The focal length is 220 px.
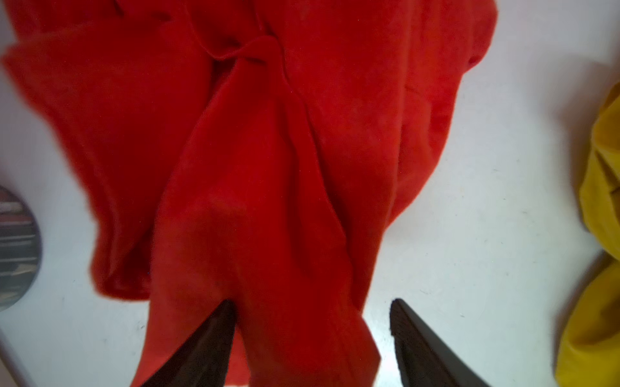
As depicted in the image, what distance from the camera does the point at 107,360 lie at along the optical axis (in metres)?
0.147

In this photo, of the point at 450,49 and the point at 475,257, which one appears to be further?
the point at 475,257

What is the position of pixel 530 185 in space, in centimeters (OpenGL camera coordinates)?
(14.8, 0.3, -14.6)

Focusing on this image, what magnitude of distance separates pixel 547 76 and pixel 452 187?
9.3 cm

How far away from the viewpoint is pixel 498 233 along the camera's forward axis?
0.147m

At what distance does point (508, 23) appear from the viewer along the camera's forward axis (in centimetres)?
14.2

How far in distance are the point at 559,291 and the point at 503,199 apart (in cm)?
7.1

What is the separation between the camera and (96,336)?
146 mm

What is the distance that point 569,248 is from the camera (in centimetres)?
14.8

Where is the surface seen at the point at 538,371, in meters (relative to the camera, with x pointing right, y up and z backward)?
(0.157, -0.117, -0.150)

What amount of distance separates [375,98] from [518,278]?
0.165 m

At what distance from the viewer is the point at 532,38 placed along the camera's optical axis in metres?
0.143

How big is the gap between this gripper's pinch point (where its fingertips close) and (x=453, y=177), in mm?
124

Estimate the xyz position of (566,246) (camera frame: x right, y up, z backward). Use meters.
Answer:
(0.174, -0.036, -0.147)

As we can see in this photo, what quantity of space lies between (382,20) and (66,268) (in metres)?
0.224

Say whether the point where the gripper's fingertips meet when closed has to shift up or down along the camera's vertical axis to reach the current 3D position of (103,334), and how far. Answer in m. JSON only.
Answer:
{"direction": "down", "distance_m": 0.041}

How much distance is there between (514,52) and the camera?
143mm

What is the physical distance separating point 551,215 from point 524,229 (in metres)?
0.020

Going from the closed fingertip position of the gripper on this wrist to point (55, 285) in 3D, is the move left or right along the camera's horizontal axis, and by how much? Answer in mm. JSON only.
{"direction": "left", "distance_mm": 170}

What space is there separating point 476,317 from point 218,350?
165 millimetres

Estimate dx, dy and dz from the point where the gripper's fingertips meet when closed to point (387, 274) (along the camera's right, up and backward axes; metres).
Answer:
(0.053, -0.003, -0.053)

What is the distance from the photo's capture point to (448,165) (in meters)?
0.145

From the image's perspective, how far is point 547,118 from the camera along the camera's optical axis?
0.145 m

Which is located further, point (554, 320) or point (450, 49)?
point (554, 320)

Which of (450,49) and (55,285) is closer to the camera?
(450,49)
